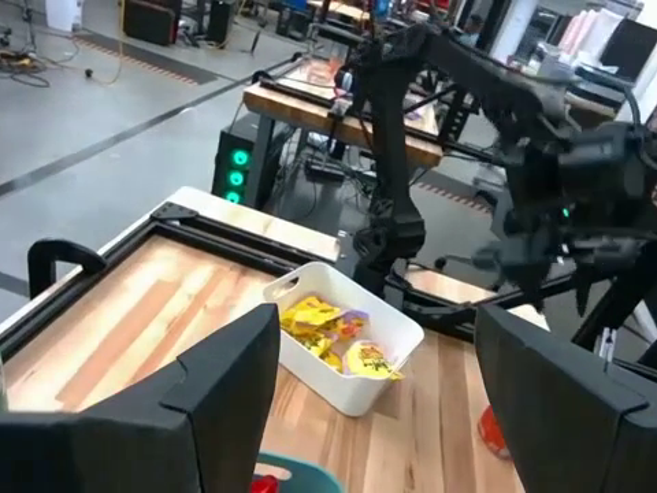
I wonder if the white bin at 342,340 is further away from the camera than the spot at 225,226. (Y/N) N
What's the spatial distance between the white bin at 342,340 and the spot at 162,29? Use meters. about 5.50 meters
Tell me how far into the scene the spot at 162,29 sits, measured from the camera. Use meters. about 5.08 meters
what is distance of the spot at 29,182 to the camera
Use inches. about 92 inches
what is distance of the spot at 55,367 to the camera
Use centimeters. about 49 centimeters
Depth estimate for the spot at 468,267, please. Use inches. about 105 inches
